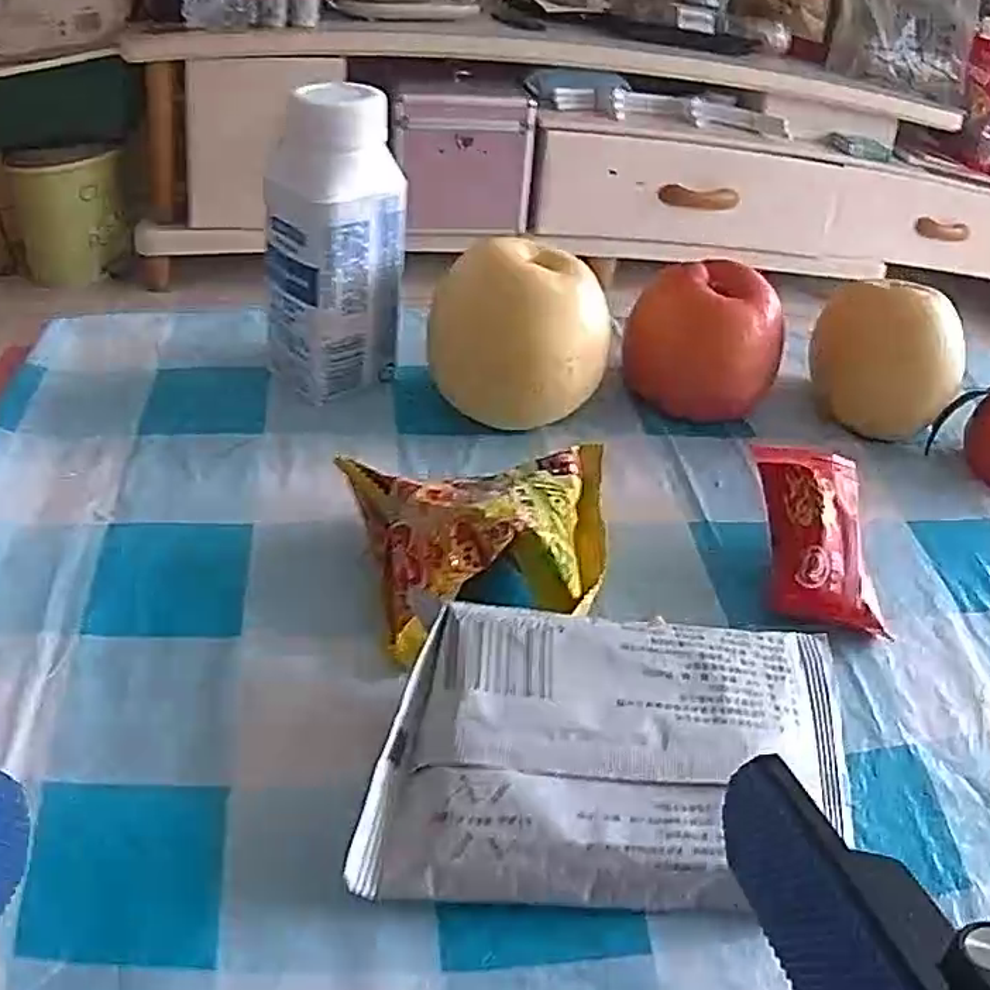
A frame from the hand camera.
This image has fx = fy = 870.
Input: With focus locked on the silver-white flat wrapper seen at [604, 767], does the red apple sit behind the focus or in front of the focus?
Output: behind the focus
Input: If the red snack packet seen at [815, 542] shifted slightly left in the frame, would the horizontal distance between the red snack packet seen at [815, 542] and the silver-white flat wrapper seen at [604, 767] shrink?
Output: yes
Input: If the red snack packet seen at [815, 542] drifted to the left in the image, would it gain clearance from the silver-white flat wrapper seen at [604, 767]?
Output: no
Input: Approaching the red apple to sweep it over to the white milk bottle seen at [336, 246]: come at it from the left or right, in camera terms?
Output: right
Input: If this image were shown on a transparent display and viewed from its front, is the red apple to the right or left of the crumpled yellow-green wrapper seen at [484, 542]?
Output: right
Input: If the photo is revealed on screen with an upward wipe, which of the red apple or the red snack packet seen at [815, 542] shows up first?
Output: the red snack packet
